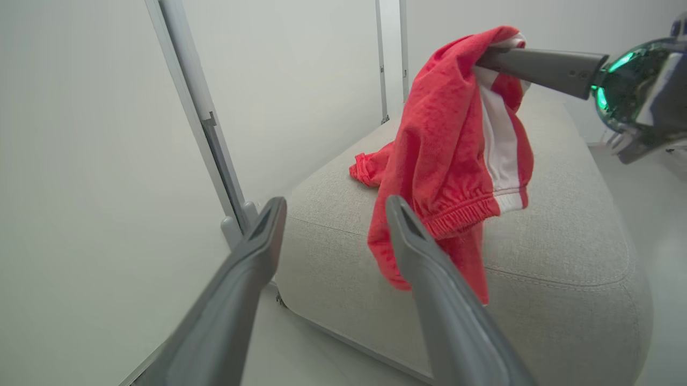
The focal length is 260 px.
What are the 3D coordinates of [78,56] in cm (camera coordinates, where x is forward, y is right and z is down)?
(39.4, -42.5, -20.7)

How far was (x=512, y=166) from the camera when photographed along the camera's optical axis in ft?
0.624

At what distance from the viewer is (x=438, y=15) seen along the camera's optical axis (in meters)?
1.175

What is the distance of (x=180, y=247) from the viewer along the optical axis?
0.575 metres

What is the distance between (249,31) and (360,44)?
0.641 metres

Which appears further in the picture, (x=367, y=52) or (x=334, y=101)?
(x=367, y=52)

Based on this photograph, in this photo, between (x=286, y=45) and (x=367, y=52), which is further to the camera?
(x=367, y=52)

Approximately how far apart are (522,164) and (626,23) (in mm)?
1208

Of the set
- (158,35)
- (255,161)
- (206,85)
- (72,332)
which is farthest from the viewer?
(255,161)

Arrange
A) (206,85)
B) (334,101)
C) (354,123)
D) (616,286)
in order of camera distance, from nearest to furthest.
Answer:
(616,286), (206,85), (334,101), (354,123)

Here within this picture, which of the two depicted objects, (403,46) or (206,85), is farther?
(403,46)

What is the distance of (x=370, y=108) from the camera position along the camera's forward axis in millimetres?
1343

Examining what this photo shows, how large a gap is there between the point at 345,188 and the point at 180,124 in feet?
1.270

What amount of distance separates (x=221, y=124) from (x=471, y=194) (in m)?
0.618

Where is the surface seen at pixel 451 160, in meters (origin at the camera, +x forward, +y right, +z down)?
(0.187, 0.077, -0.018)

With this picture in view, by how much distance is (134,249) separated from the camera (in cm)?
49.5

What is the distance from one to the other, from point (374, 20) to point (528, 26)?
0.656 m

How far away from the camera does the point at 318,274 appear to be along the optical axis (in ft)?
1.413

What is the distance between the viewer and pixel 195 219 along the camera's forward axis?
23.76 inches

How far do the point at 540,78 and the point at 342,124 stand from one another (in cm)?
100.1

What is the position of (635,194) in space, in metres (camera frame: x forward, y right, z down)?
(0.796, 0.938, 0.030)

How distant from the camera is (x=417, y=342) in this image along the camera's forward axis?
14.49 inches

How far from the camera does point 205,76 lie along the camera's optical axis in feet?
1.939
